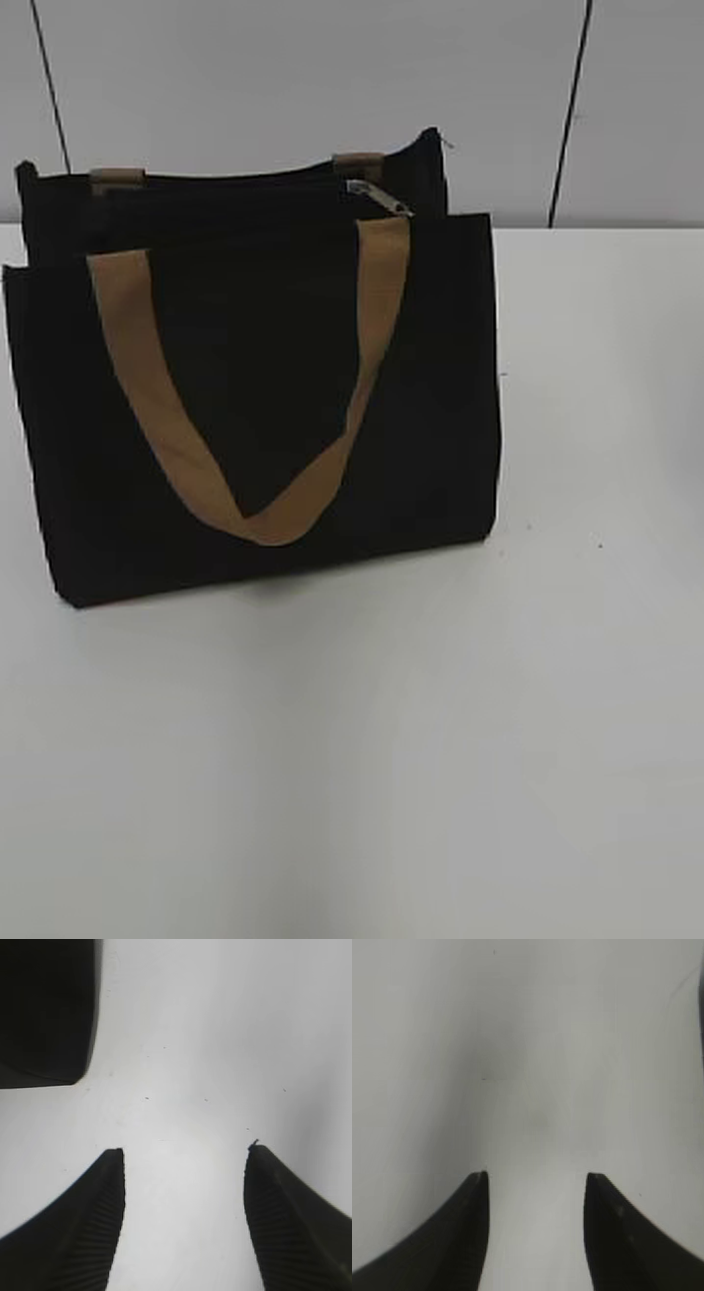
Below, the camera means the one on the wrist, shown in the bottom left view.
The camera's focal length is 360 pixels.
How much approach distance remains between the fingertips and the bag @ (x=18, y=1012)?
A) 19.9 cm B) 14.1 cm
B) 14.1 cm

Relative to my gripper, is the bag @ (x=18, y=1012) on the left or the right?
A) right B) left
B) left

